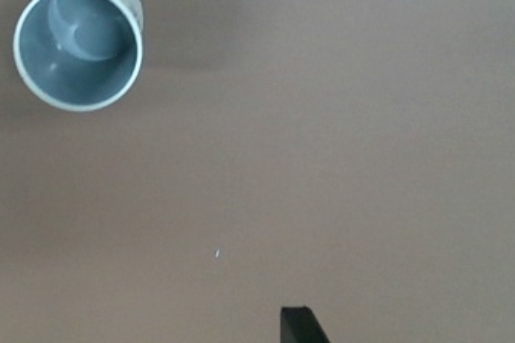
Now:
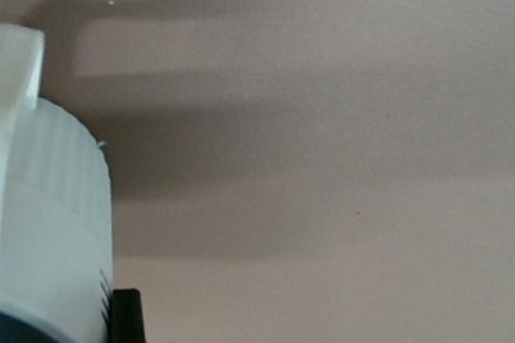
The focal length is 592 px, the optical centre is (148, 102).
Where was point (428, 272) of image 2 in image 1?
[309, 59]
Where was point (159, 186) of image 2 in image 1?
[172, 9]
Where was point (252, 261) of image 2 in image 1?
[219, 55]
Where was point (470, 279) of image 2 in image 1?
[330, 63]
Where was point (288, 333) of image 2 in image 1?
[242, 104]
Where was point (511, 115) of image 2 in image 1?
out of view
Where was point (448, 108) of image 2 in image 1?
out of view
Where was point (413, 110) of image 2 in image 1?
out of view
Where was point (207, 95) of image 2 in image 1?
out of view
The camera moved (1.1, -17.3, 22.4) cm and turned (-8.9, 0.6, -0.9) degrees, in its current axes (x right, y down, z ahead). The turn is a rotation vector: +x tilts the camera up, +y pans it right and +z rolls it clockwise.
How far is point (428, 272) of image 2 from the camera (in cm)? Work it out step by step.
In image 1: (309, 59)
Lens distortion: small
With the camera's turn undone = (309, 59) rotated by (8.9, -0.6, 0.9) degrees = (307, -32)
Shift in y = -32 - 272 = -304 px
Pixels from centre = -32 - 102 = -134 px
Depth = (focal length * move down - pixels from centre * move ahead) / shift = (592 * (-17.3) - (-134) * 22.4) / (-304) = (-10241.6 - (-3001.6)) / (-304) = -7240 / (-304) = 23.8 cm
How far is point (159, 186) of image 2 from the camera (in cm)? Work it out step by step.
In image 1: (172, 9)
Lens distortion: small
With the camera's turn undone = (172, 9) rotated by (8.9, -0.6, 0.9) degrees = (169, -88)
Shift in y = -88 - 186 = -274 px
Pixels from centre = -88 - 102 = -190 px
Depth = (focal length * move down - pixels from centre * move ahead) / shift = (592 * (-17.3) - (-190) * 22.4) / (-274) = (-10241.6 - (-4256)) / (-274) = -5985.6 / (-274) = 21.8 cm
